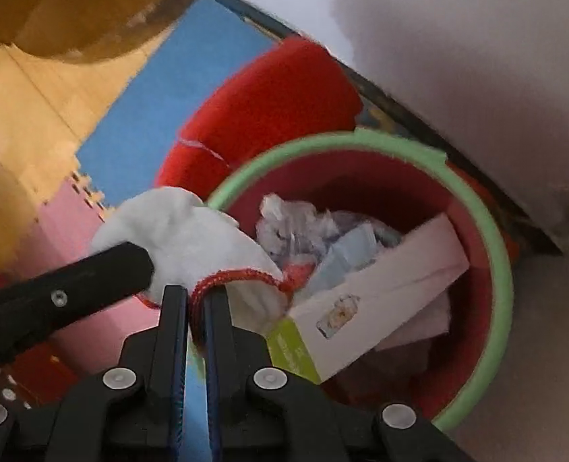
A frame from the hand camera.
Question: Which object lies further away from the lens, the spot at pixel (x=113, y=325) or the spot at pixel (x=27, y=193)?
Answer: Looking at the spot at pixel (x=113, y=325) and the spot at pixel (x=27, y=193), the one further back is the spot at pixel (x=27, y=193).

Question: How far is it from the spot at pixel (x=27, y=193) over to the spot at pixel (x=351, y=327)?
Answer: From the spot at pixel (x=27, y=193) to the spot at pixel (x=351, y=327) it is 1.030 metres.

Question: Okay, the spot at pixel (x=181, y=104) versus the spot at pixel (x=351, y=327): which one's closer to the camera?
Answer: For the spot at pixel (x=181, y=104) versus the spot at pixel (x=351, y=327), closer to the camera is the spot at pixel (x=351, y=327).

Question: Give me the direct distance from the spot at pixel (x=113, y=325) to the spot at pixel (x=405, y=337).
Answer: From the spot at pixel (x=113, y=325) to the spot at pixel (x=405, y=337) it is 0.681 metres.

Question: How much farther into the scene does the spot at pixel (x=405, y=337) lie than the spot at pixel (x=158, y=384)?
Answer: The camera's distance to the spot at pixel (x=405, y=337) is greater than its distance to the spot at pixel (x=158, y=384) by 0.264 metres.

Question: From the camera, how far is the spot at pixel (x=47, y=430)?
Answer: The camera sees the spot at pixel (x=47, y=430) at a depth of 0.061 metres.

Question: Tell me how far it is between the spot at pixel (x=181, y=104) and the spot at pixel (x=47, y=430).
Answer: The direct distance between the spot at pixel (x=181, y=104) and the spot at pixel (x=47, y=430) works out to 0.866 metres.

